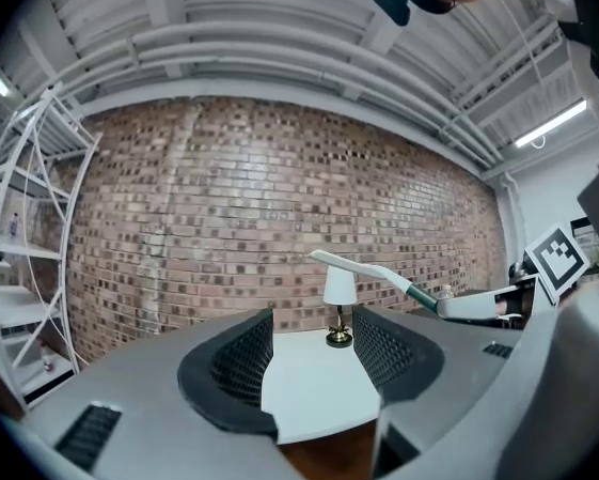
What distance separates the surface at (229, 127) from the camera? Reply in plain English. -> Somewhere near 94.1 cm.
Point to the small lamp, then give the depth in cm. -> (337, 291), 69.2 cm
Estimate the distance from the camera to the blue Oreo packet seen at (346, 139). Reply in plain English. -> I don't see a blue Oreo packet.
